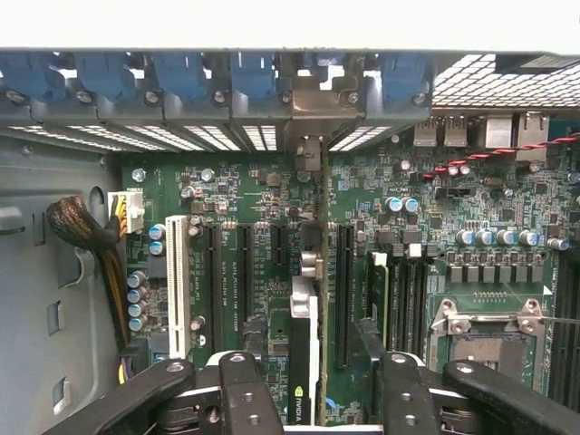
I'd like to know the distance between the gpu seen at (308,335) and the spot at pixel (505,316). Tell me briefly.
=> I get 15.6 cm.
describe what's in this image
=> The inside of an open desktop computer case with a green circuit board, expansion slots, a card in the middle, cables on the left, and black gripper fingers reaching in from the bottom.
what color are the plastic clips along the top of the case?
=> The clips along the top are blue.
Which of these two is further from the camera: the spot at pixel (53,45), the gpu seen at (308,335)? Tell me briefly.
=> The gpu seen at (308,335) is the farther one.
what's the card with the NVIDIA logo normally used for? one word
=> Graphics
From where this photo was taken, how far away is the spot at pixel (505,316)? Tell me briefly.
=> Estimated at 22.9 cm.
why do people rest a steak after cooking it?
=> Resting lets the juices settle back into the meat so less runs out when it's cut.
